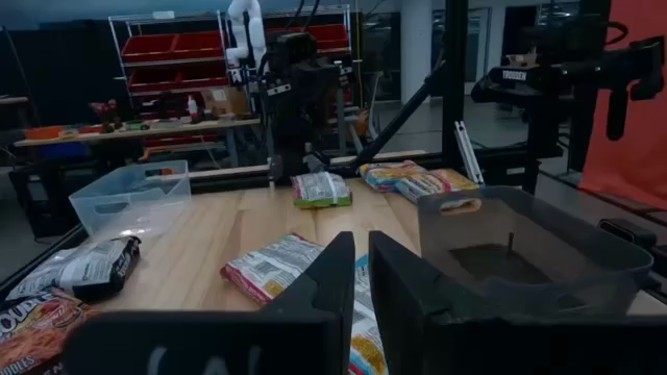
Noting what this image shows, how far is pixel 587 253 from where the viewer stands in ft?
1.088

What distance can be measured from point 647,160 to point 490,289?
10.920ft

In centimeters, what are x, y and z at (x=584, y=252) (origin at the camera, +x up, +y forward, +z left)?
(-6.2, 33.4, -24.9)

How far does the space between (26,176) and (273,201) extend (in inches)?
121.04

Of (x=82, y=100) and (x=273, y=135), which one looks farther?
(x=82, y=100)

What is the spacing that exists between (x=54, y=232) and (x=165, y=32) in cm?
229.9

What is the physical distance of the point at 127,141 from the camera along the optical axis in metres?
3.069

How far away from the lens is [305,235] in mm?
527

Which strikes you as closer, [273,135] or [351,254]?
[351,254]

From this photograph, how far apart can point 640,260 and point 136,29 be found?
4.599 meters

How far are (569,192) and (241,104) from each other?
123.27 inches

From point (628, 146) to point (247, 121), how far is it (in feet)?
10.447

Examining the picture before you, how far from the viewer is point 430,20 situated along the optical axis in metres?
4.340

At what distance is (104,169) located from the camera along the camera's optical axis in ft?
9.626

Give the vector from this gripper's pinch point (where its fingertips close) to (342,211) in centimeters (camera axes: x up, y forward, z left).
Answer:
(-1.9, 49.4, -0.2)

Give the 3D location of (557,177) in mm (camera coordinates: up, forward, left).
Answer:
(139, 3540, -2340)

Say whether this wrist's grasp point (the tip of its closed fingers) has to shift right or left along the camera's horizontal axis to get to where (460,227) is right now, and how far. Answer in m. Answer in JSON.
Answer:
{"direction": "right", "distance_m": 0.156}

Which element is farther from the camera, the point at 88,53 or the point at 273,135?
the point at 88,53

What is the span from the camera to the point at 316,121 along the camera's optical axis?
713 millimetres

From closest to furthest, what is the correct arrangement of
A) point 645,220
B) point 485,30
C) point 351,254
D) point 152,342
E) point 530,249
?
point 152,342
point 351,254
point 530,249
point 645,220
point 485,30

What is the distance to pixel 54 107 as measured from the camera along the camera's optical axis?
11.845ft

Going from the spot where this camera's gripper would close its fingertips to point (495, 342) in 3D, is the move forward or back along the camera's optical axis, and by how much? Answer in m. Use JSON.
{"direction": "back", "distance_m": 0.070}

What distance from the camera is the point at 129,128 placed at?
2.932 meters

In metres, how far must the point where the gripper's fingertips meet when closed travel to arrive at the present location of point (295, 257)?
0.289

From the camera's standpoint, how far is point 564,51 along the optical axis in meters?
0.530

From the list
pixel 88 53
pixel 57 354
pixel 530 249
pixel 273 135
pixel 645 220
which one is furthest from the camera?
pixel 88 53

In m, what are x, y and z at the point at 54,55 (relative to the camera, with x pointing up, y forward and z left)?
(1.435, 3.548, 2.986)
